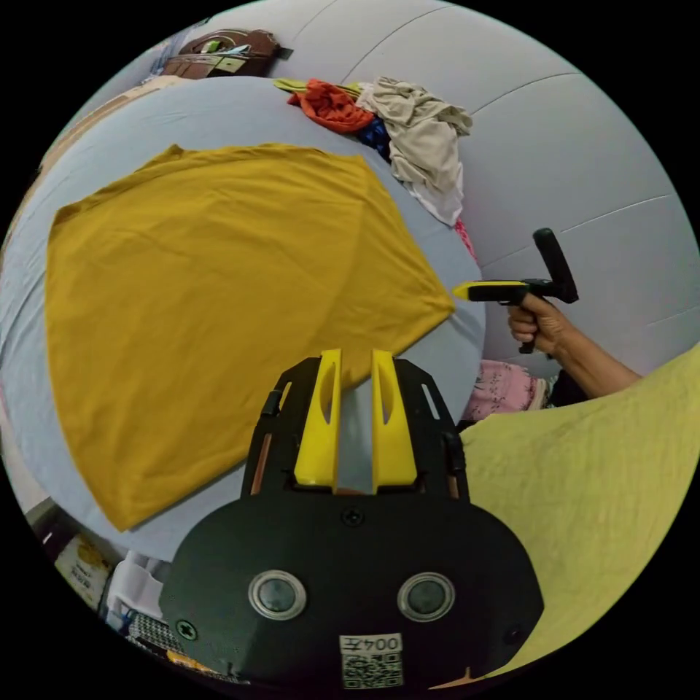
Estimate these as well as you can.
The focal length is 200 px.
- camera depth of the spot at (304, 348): 22 centimeters
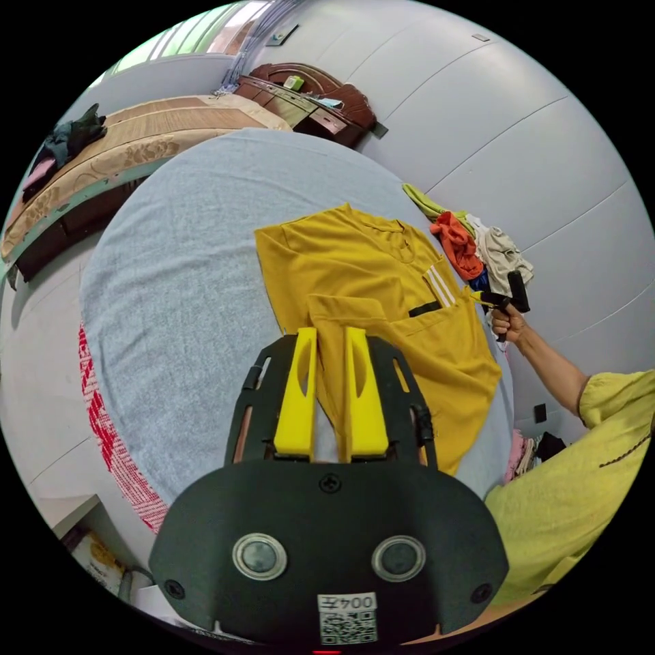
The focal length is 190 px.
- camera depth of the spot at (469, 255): 63 centimeters
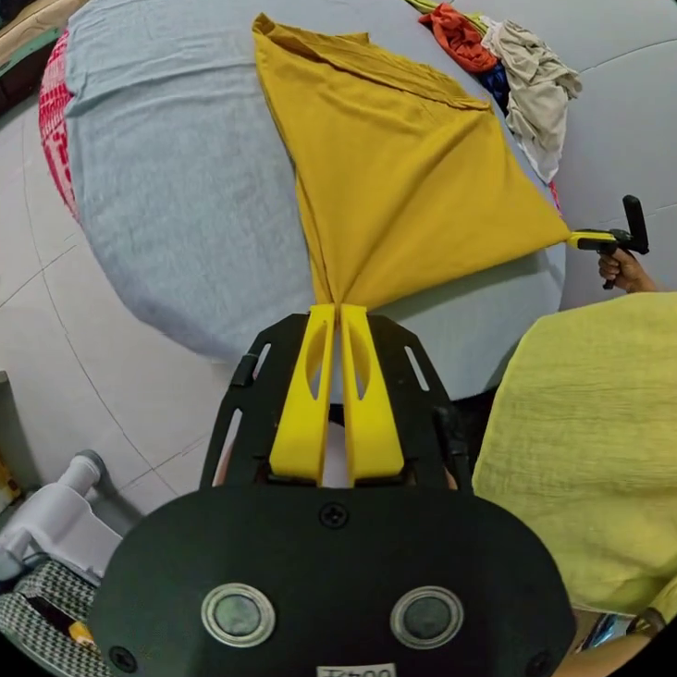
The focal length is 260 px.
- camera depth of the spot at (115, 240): 16 centimeters
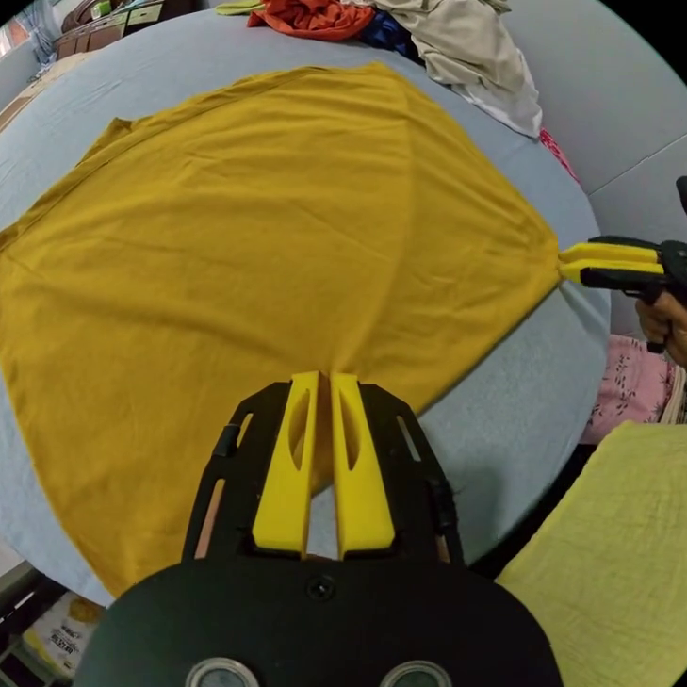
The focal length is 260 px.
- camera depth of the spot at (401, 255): 23 centimeters
